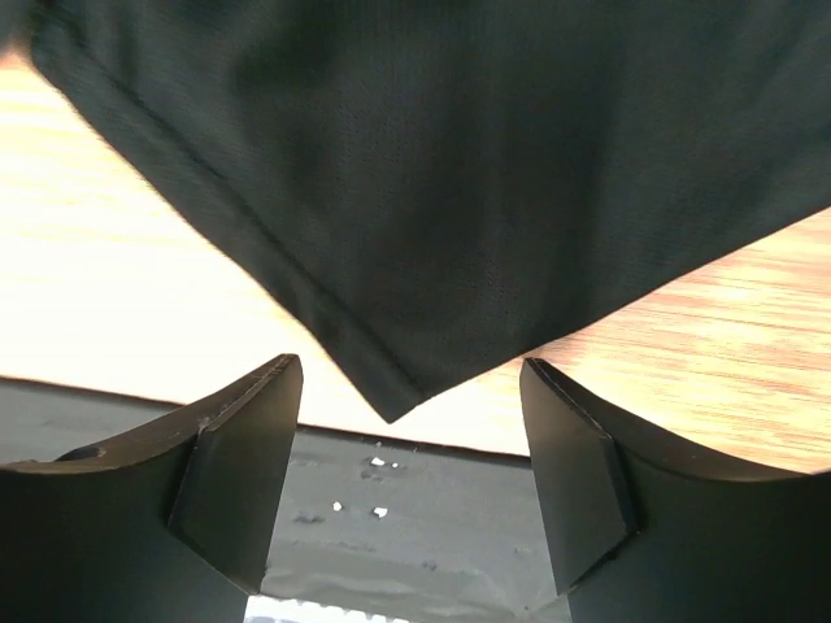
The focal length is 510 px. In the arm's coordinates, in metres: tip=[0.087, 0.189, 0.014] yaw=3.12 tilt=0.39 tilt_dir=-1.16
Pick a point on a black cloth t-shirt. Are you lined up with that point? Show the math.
Black cloth t-shirt: pixel (451, 181)
Where the gripper would land: (413, 353)
Error right in the picture: about 0.010 m
Error up in the picture: about 0.054 m
Picture right, in the arm's axes = (cos(yaw), sin(yaw)) = (cos(3.12), sin(3.12)) = (-1.000, 0.022)
Picture up, in the arm's axes = (-sin(yaw), cos(yaw)) = (-0.022, -1.000)
Move = error right * picture right + error up * picture up = 0.010 * (-1.000, 0.022) + 0.054 * (-0.022, -1.000) = (-0.011, -0.054) m
Goal = tip + move = (0.087, 0.189) + (-0.011, -0.054) = (0.076, 0.135) m
Length of the move = sqrt((-0.011)^2 + (-0.054)^2) = 0.055 m
Lined up (within 0.02 m)? 0.055 >= 0.02, so no
